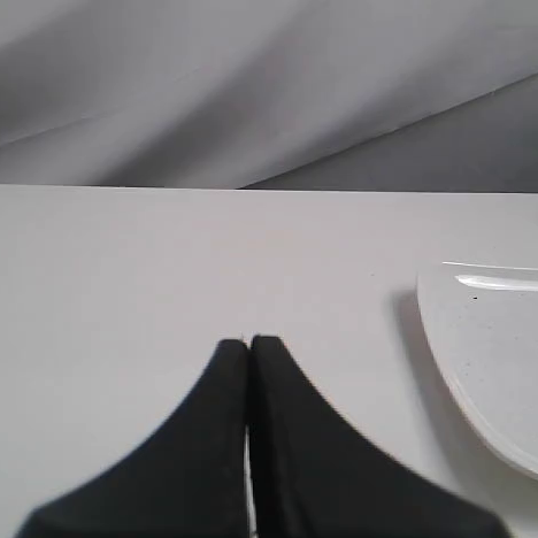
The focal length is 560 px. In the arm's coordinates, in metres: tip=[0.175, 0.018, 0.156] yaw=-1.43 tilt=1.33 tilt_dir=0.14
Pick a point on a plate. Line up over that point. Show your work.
Plate: at (478, 379)
Spot straight below the gripper: below the picture
Gap right in the picture: about 0.151 m
Gap up in the picture: about 0.175 m
Picture right, in the arm's axes = (cos(yaw), sin(yaw)) = (cos(-1.43), sin(-1.43)) = (0.140, -0.990)
Picture up, in the arm's axes = (-sin(yaw), cos(yaw)) = (0.990, 0.140)
Move = gap right * picture right + gap up * picture up = 0.151 * (0.140, -0.990) + 0.175 * (0.990, 0.140) = (0.194, -0.125) m
New position = tip + move = (0.175, 0.018) + (0.194, -0.125) = (0.369, -0.107) m
Distance to move = sqrt(0.194^2 + (-0.125)^2) = 0.231 m
Lined up already (within 0.02 m)? 0.231 >= 0.02, so no
